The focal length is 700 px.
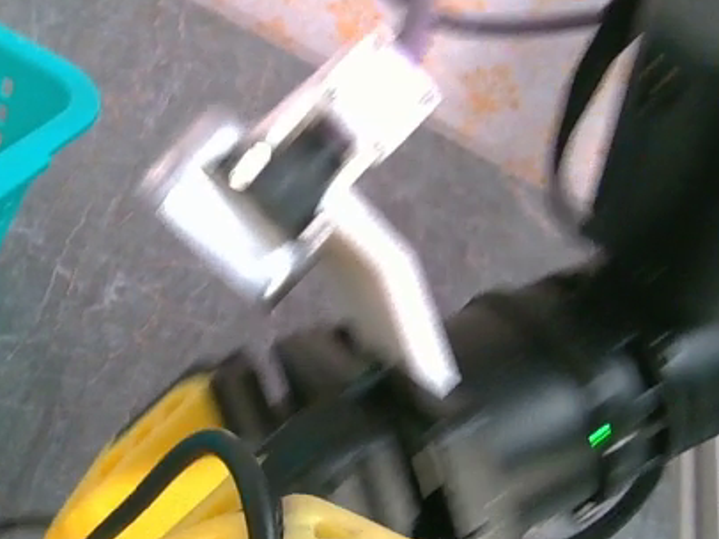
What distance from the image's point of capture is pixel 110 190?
417 millimetres

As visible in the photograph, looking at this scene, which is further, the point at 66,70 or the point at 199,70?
the point at 199,70

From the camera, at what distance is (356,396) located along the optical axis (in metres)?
0.147

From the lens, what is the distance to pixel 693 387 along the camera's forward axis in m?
0.174

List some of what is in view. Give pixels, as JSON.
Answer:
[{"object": "black strand", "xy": [252, 484]}]

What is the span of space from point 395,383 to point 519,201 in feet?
1.584

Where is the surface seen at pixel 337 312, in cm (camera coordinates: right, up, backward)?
(-1.4, -2.6, -42.2)

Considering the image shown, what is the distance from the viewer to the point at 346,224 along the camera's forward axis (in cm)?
14.4

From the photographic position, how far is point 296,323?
40.2 centimetres

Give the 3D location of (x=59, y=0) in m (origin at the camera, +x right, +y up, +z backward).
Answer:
(-0.249, 0.223, -0.554)

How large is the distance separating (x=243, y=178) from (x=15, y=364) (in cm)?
23.0

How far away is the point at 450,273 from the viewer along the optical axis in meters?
0.497

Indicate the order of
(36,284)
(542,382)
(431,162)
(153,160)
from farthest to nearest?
(431,162) → (153,160) → (36,284) → (542,382)

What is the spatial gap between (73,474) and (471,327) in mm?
198

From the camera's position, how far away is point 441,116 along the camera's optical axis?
692 millimetres

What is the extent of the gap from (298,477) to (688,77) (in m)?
0.099

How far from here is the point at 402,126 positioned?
0.137 metres

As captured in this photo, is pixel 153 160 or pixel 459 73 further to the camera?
pixel 459 73
